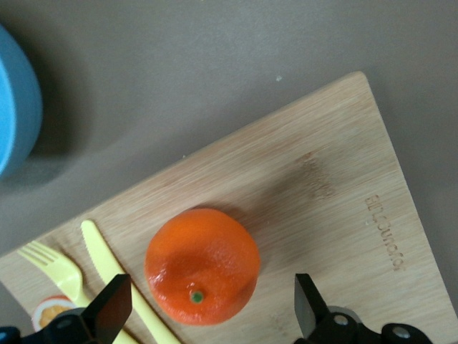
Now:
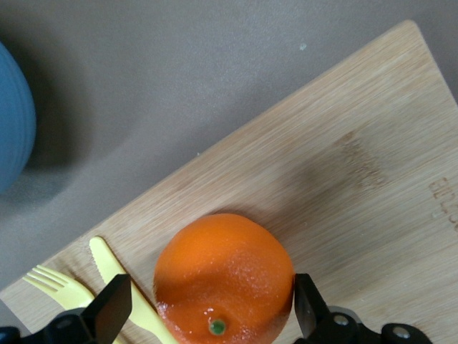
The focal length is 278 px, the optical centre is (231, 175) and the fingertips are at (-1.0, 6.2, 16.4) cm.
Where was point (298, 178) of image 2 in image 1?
[265, 185]
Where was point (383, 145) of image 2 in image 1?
[333, 165]
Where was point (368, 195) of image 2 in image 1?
[319, 203]
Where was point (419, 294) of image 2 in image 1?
[351, 283]
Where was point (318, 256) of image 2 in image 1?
[277, 248]
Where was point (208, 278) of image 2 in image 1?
[192, 259]
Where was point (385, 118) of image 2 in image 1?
[336, 144]
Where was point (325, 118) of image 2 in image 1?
[291, 139]
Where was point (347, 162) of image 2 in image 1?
[304, 176]
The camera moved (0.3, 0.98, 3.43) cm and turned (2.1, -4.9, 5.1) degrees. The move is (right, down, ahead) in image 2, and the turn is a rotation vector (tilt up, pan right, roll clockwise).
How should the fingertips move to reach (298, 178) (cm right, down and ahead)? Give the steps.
In image 1: (265, 185)
Lens distortion: small
Without the rotation = (265, 185) rotated by (-2.1, 4.9, -5.1) degrees = (291, 191)
Parallax in y = 191 - 178 = 13 px
Pixels from centre = 191 - 175 = 16 px
Depth = (focal length * move down - pixels from centre * move ahead) / parallax = (278 * 0.98 - 16 * 3.43) / 13 = (272.44 - 54.88) / 13 = 217.56 / 13 = 16.7 cm
Right of the camera = (x - centre x) * depth / focal length = (298 - 231) * 16.7 / 278 = 4.0 cm
Down from the camera = (y - centre y) * depth / focal length = (178 - 175) * 16.7 / 278 = 0.2 cm
Offset = (right, down, depth) - fingertips = (4.0, 0.2, 16.7) - (-1.0, 6.2, 16.4) = (5.0, -6.0, 0.3) cm
Is that point where the fingertips would close? no
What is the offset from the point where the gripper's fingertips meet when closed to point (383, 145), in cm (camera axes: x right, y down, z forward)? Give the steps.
In image 1: (333, 165)
Lens distortion: small
Without the rotation = (333, 165) rotated by (-2.1, 4.9, -5.1) degrees = (360, 165)
Parallax in x = 360 - 383 = -23 px
Pixels from centre = 360 - 231 = 129 px
Depth = (focal length * move right - pixels from centre * move ahead) / parallax = (278 * 0.3 - 129 * 3.43) / (-23) = (83.4 - 442.47) / (-23) = -359.07 / (-23) = 15.6 cm
Right of the camera = (x - centre x) * depth / focal length = (383 - 231) * 15.6 / 278 = 8.5 cm
Down from the camera = (y - centre y) * depth / focal length = (145 - 175) * 15.6 / 278 = -1.7 cm
Offset = (right, down, depth) - fingertips = (8.5, -1.7, 15.6) - (-1.0, 6.2, 16.4) = (9.5, -7.9, -0.8) cm
Is that point where the fingertips would close? no
